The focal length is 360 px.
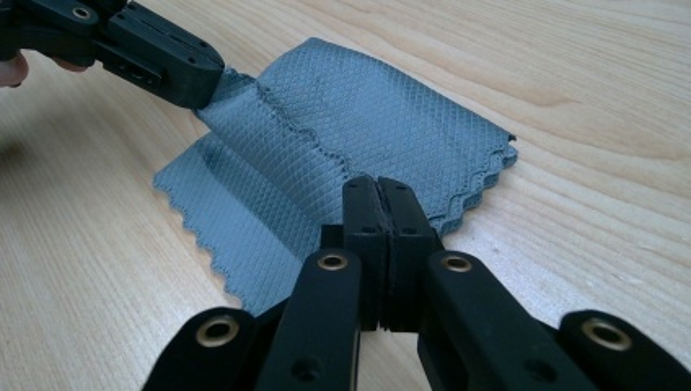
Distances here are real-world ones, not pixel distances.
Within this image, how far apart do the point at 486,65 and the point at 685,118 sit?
89 mm

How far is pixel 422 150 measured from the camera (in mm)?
136

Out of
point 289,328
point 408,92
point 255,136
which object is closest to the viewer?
point 289,328

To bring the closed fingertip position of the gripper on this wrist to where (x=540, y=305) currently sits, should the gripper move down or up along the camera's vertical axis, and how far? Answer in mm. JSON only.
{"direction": "down", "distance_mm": 32}

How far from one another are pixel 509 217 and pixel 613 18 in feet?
0.48

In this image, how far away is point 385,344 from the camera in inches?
4.83

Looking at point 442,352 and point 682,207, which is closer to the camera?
point 442,352

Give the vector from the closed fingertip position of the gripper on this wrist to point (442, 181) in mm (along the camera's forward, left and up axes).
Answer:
(17, -27, 11)

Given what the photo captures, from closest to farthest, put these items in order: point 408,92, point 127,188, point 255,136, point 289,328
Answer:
1. point 289,328
2. point 255,136
3. point 408,92
4. point 127,188

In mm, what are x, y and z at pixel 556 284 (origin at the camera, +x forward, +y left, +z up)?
(126, -76, -32)

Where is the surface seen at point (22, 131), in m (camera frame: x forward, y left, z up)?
(0.214, 0.196, 0.039)

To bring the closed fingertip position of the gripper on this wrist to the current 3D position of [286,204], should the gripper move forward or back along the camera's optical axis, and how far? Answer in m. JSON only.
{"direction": "forward", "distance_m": 0.023}

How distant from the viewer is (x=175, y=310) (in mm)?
140

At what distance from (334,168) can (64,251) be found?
0.464 ft

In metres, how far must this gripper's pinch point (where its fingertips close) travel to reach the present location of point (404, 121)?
0.05

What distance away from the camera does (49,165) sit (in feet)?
0.64

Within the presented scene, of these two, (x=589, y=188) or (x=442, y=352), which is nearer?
(x=442, y=352)

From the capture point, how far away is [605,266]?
0.416 feet

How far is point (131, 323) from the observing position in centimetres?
13.9

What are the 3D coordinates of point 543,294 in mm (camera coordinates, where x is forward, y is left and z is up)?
(124, -70, -35)

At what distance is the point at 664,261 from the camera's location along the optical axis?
0.410 feet

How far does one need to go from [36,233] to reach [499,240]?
21.2 cm

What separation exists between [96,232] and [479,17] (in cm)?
24.0

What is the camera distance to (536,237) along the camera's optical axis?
136 mm

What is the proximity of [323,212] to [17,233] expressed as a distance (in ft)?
0.54

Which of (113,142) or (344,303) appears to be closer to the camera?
(344,303)

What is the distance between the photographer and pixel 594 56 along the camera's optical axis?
0.602 feet
